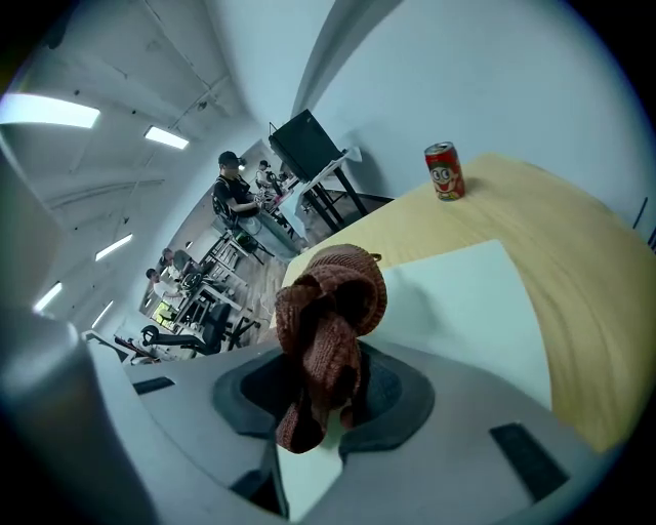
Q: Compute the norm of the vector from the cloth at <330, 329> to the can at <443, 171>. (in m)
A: 0.27
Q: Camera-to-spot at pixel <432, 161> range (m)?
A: 0.19
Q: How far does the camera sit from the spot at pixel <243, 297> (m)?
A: 2.59
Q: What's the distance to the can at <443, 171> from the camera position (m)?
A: 0.19
